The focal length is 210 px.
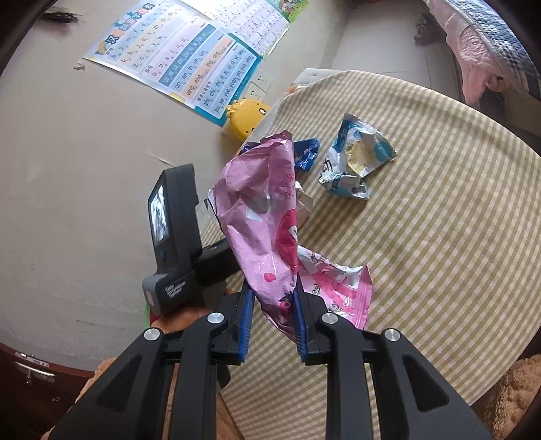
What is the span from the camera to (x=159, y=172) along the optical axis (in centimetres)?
55.0

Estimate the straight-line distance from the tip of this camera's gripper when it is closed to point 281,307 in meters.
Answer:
0.03

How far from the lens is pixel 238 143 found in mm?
709

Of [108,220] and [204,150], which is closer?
[108,220]

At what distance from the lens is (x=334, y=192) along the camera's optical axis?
0.684 ft

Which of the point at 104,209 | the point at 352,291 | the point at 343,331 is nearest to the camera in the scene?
the point at 343,331

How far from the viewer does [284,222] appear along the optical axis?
10.4 cm

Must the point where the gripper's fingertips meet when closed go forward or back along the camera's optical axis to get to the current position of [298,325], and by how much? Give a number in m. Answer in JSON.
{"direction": "back", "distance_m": 0.050}

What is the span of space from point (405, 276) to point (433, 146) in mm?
140

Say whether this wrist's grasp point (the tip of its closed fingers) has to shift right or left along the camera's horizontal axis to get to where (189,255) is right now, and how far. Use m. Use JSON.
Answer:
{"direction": "left", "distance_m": 0.060}

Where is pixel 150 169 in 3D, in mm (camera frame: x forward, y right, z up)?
(528, -357, 177)

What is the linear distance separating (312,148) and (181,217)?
0.618 feet

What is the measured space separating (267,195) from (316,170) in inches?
6.75

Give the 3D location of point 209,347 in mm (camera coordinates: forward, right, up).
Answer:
(61, -21, -41)

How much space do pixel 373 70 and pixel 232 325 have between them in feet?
4.03

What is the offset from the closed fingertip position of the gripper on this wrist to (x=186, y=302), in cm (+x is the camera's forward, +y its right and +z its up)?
(0.7, -6.3, -1.7)

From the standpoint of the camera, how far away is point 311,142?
0.854 feet

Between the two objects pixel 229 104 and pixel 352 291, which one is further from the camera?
pixel 229 104

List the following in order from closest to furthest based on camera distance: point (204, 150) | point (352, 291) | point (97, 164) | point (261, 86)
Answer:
1. point (352, 291)
2. point (97, 164)
3. point (204, 150)
4. point (261, 86)

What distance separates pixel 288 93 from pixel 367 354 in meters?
0.43

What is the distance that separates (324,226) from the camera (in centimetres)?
22.9

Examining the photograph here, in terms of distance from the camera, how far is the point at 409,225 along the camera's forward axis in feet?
0.54

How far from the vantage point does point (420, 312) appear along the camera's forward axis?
13.6 cm

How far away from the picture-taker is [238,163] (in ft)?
0.38

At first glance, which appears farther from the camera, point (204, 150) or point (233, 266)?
point (204, 150)

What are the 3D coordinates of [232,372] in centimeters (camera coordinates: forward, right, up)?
(25.6, -5.8, -21.7)

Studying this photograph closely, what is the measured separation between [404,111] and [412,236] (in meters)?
0.16
